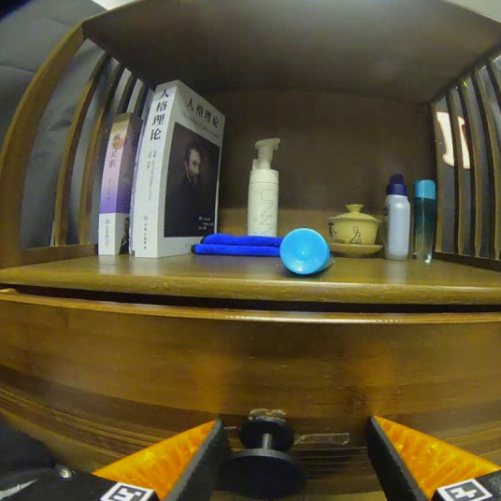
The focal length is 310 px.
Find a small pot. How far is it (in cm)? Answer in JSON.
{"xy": [353, 226], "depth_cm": 40.5}
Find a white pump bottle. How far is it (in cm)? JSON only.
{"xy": [262, 181], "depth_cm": 41.7}
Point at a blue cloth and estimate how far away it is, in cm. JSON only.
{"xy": [229, 240], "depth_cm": 38.8}
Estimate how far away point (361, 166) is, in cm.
51.6
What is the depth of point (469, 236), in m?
0.406
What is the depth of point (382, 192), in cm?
52.7
